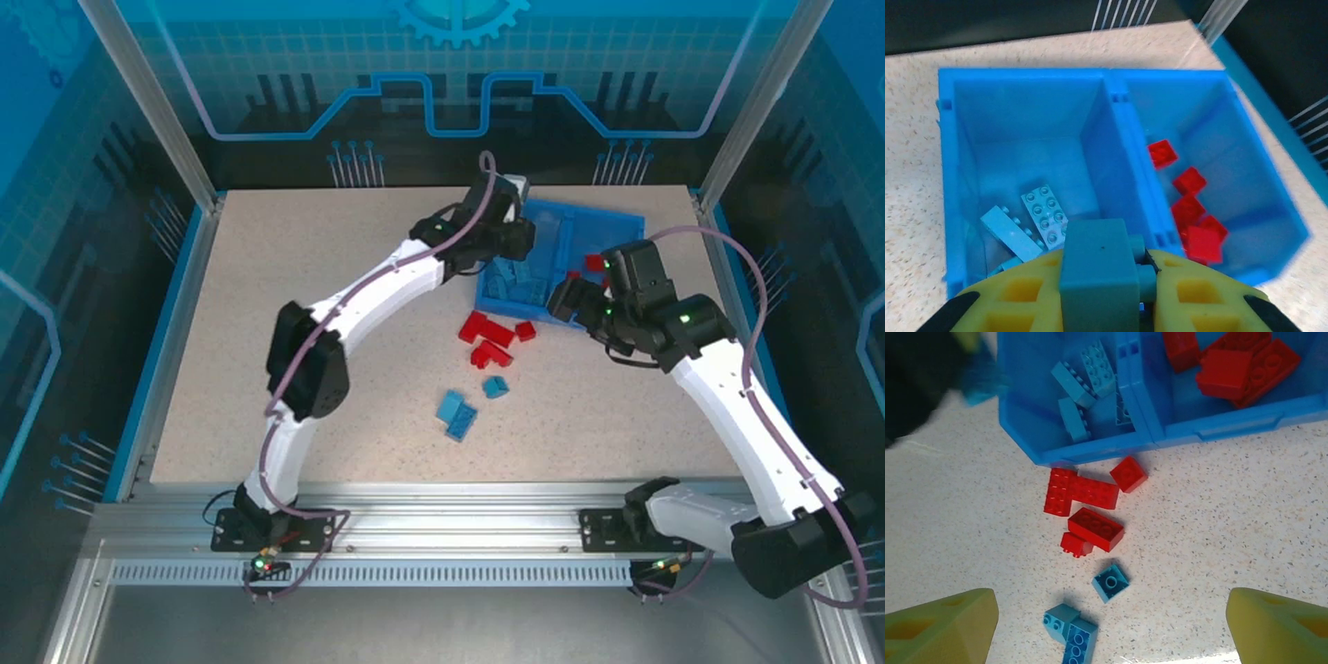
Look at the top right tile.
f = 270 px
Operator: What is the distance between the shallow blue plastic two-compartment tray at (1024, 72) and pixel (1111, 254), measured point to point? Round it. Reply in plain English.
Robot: A string stretched from the shallow blue plastic two-compartment tray at (1024, 72) to pixel (1111, 254) would measure 8 inches.
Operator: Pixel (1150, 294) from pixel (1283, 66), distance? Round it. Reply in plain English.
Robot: Pixel (1150, 294) and pixel (1283, 66) sit about 22 inches from each other.
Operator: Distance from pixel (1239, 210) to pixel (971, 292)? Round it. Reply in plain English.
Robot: Measured in 3D, the distance from pixel (971, 292) to pixel (1239, 210) is 13 inches.
